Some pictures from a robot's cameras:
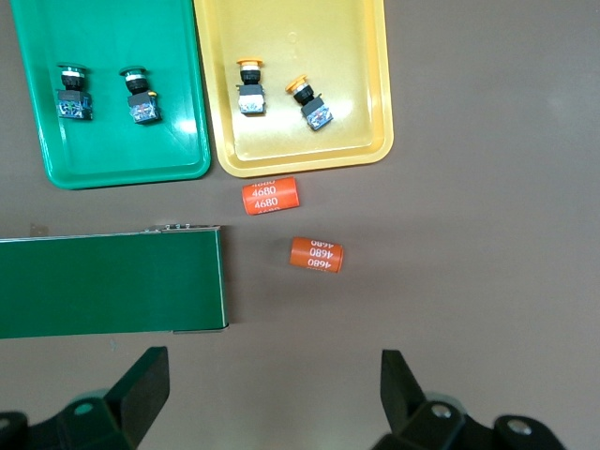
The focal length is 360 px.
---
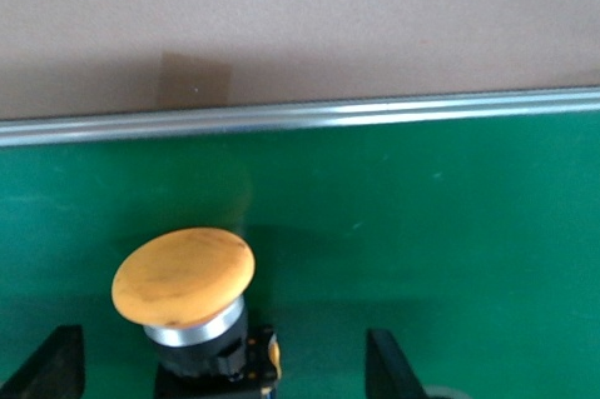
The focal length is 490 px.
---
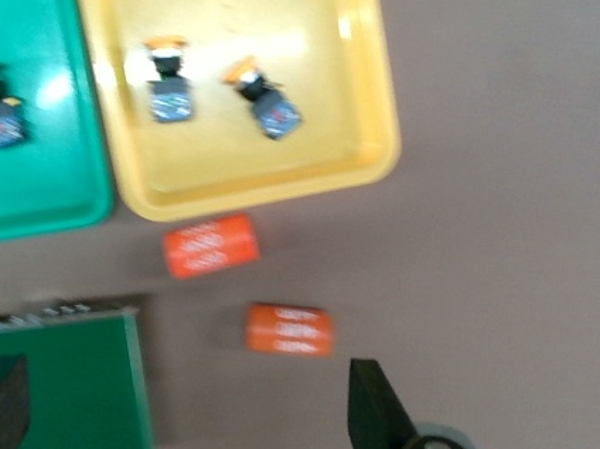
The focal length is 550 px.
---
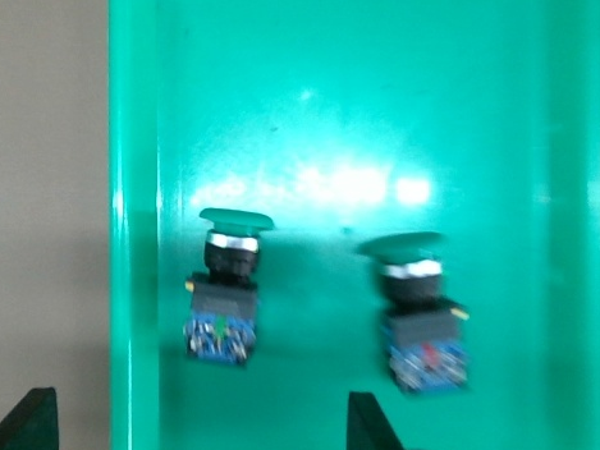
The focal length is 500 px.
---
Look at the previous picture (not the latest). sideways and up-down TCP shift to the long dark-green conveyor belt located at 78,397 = Left: 12 centimetres and down: 18 centimetres
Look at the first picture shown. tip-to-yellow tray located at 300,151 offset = Right: 1 centimetre, up: 13 centimetres and forward: 42 centimetres
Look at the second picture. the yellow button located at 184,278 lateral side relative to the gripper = Left
